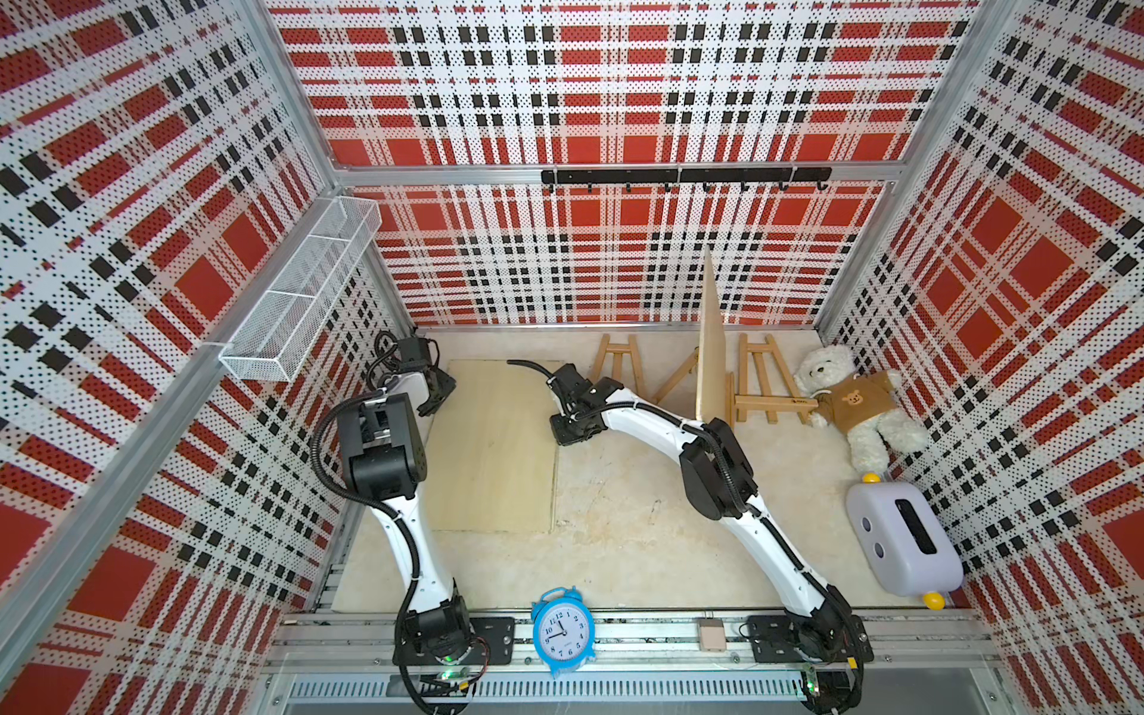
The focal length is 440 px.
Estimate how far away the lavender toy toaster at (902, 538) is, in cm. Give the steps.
Opposite edges: (865, 557), (939, 520)
True size ~ 14.3 cm
Size in the image = sqrt((939 - 865)**2 + (557 - 520)**2) = 83 px
Depth = focal length * true size / size in the image = 440 * 14.3 / 83 = 75.8 cm
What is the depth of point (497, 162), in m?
0.905
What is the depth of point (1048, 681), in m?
0.656
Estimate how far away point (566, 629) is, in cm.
74.0
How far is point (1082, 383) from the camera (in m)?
0.601
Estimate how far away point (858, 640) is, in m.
0.747
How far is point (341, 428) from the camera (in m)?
0.582
